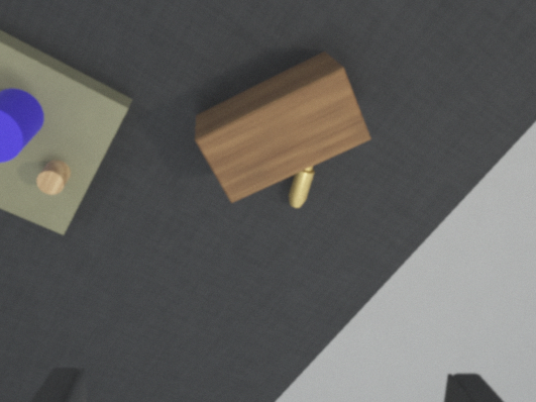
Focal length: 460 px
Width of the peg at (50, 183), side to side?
Around 1.8 cm.
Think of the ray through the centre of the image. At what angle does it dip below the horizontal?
Around 60 deg.
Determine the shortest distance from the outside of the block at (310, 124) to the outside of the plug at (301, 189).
Around 1.0 cm.
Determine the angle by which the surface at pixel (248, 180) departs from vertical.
Around 90 deg.
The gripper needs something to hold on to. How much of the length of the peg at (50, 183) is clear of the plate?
Around 1.8 cm.
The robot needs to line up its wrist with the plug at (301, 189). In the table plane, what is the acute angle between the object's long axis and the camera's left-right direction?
Around 76 deg.
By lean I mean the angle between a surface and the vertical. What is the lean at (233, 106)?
Around 0 deg.
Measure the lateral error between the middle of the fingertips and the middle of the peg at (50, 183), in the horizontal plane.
Around 12.5 cm.
